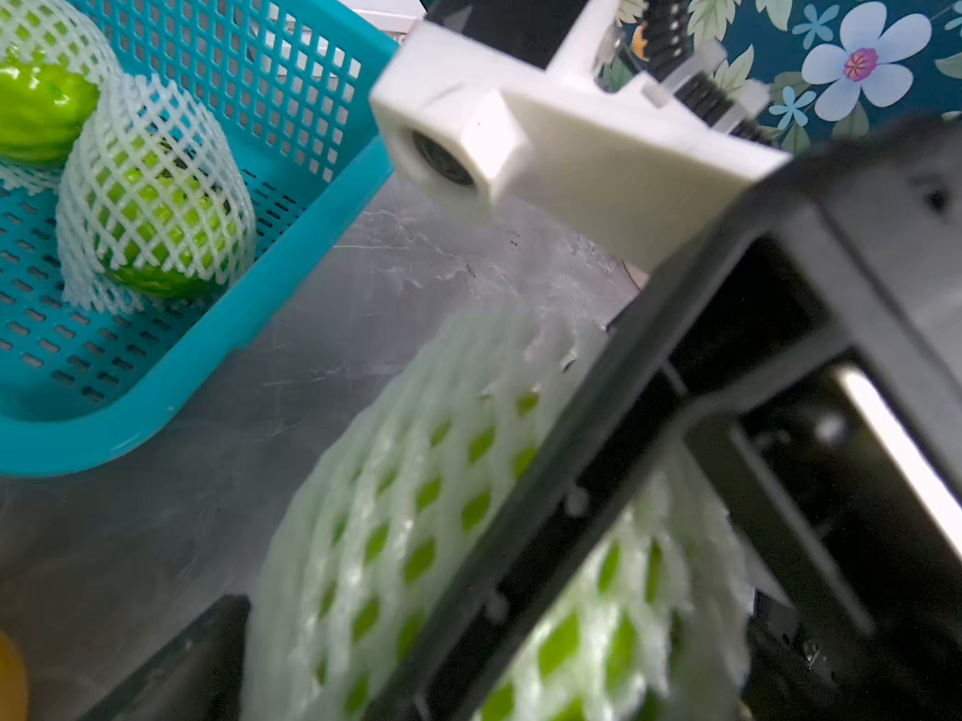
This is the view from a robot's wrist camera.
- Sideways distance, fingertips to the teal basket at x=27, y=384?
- Left 21 cm.
